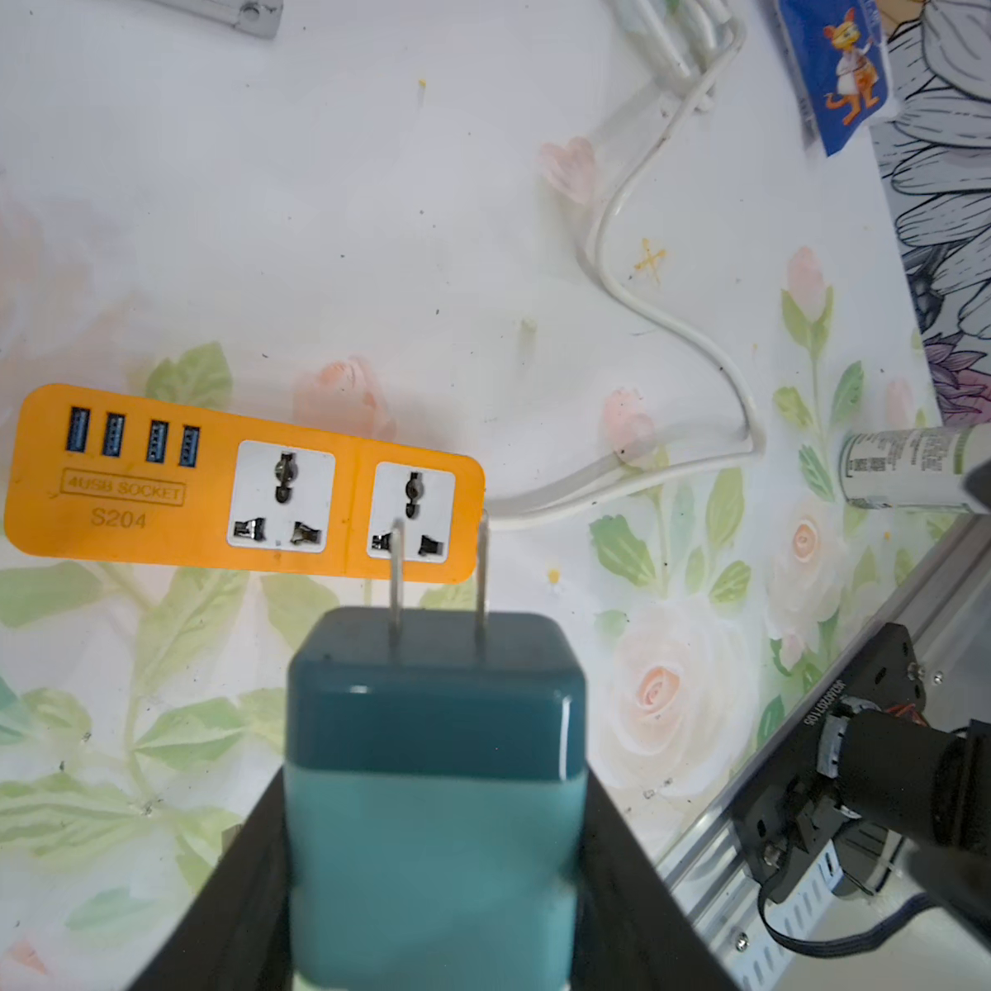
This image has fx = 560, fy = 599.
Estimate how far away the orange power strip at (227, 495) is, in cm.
18.7
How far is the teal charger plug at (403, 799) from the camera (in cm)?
8.5
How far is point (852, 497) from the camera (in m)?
0.390
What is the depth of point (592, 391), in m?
0.299
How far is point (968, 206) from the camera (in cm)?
44.4
